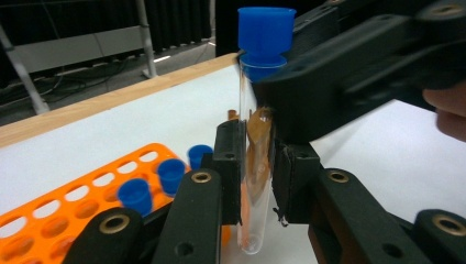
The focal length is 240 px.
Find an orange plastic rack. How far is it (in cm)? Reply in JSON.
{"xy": [44, 224], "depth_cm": 17.7}
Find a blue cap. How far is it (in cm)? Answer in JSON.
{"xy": [134, 196], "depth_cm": 12.1}
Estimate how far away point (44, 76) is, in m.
1.75
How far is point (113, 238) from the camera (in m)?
0.05
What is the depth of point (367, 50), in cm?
8.5
